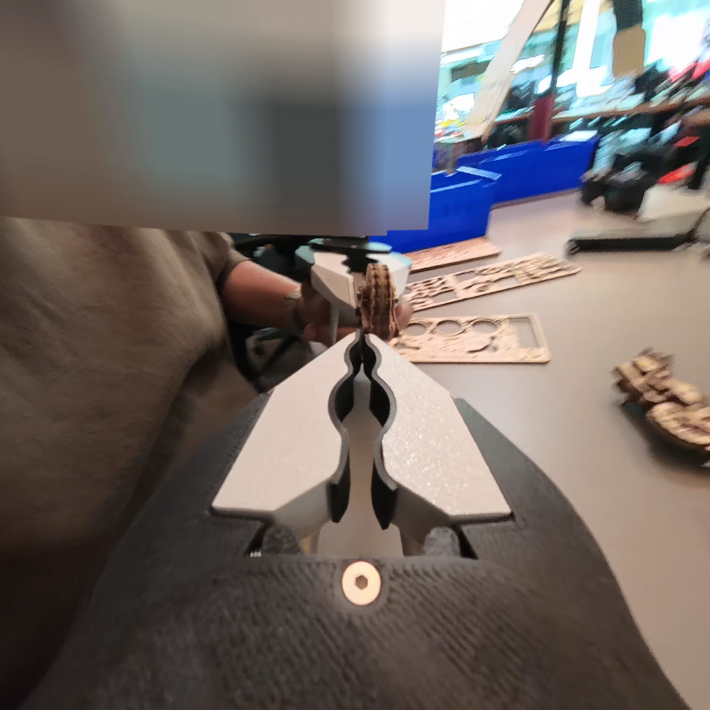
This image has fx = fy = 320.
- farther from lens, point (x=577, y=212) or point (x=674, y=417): point (x=577, y=212)
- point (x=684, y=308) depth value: 33.8 centimeters
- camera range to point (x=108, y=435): 18.8 centimeters
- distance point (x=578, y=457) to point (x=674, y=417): 6.4 centimeters
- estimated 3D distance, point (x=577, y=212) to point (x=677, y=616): 74.0 centimeters
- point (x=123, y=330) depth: 21.6 centimeters
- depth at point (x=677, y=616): 14.6 centimeters
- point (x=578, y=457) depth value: 22.2 centimeters
